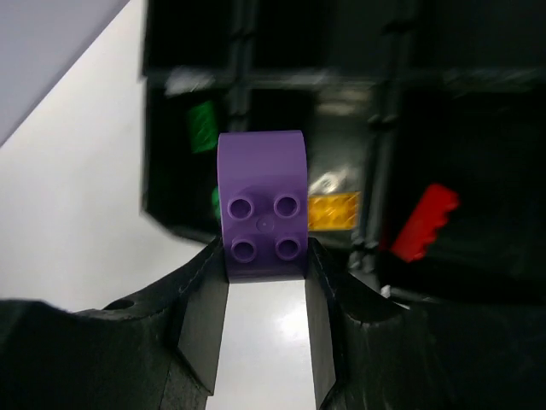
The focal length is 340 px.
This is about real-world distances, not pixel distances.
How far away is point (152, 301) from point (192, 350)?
0.02 metres

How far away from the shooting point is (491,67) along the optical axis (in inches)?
7.46

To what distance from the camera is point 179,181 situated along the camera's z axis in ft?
1.25

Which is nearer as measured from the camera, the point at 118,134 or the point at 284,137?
the point at 284,137

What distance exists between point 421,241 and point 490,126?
103 mm

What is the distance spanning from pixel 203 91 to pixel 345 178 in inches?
7.01

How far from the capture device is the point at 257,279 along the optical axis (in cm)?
13.3

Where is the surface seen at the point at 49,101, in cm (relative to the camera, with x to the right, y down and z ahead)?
(-36.8, -16.3, 53.2)

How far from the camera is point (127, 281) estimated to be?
0.50m

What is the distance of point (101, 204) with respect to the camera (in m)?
0.51

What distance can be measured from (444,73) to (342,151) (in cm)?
13.0

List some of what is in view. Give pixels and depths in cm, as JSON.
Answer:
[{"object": "purple lego", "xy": [261, 205], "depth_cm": 12.0}]

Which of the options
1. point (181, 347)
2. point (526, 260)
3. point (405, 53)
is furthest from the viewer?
point (526, 260)

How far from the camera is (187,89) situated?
0.30 m

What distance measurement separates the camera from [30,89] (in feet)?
1.75

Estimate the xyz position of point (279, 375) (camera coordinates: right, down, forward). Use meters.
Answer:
(0.000, 0.198, 0.385)

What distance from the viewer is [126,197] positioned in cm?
47.6

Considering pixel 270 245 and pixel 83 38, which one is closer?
pixel 270 245
